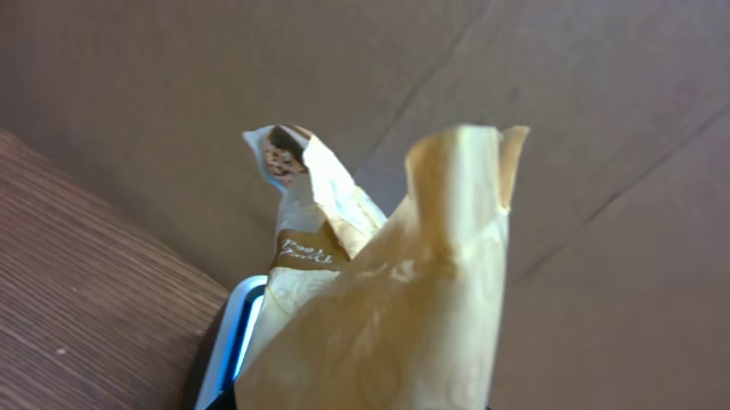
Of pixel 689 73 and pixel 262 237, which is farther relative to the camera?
pixel 262 237

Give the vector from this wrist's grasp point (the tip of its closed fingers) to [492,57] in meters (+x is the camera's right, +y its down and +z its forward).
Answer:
(0.079, -0.123, 0.128)

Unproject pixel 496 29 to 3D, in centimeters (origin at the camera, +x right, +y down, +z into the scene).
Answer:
(8.0, -10.3, 21.7)

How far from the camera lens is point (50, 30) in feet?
0.941

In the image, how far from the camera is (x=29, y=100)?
1.029 feet

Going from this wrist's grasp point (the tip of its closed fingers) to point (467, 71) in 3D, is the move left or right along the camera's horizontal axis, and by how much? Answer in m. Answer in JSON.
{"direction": "right", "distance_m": 0.065}

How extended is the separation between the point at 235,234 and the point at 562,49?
0.268 meters

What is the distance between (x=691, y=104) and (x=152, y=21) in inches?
13.84

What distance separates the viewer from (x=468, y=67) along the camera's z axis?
22.8cm

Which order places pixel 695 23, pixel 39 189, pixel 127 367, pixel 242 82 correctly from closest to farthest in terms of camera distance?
pixel 695 23 → pixel 127 367 → pixel 242 82 → pixel 39 189

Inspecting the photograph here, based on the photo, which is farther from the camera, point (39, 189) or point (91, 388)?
point (39, 189)

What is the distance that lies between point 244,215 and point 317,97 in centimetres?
11.5

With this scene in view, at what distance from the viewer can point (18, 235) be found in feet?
0.829

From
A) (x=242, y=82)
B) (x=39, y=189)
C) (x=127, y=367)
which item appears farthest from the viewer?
(x=39, y=189)

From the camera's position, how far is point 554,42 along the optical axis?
21.2 centimetres

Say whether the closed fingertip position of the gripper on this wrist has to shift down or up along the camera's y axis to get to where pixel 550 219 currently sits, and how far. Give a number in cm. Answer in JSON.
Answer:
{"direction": "up", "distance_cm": 2.4}

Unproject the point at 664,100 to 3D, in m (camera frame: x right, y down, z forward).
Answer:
(0.173, -0.059, 0.209)

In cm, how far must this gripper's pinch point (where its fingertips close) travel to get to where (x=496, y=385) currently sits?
26.1

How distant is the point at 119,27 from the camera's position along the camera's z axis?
273 millimetres

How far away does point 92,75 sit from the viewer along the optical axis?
0.956ft

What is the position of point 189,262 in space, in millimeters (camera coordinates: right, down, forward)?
(-148, 51, 318)

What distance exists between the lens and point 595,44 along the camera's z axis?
20.8 cm

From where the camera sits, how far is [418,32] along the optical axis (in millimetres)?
227

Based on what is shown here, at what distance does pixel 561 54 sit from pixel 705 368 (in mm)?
241

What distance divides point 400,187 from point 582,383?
8.19 inches

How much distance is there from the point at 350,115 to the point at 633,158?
0.588 ft

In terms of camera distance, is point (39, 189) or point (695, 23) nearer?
point (695, 23)
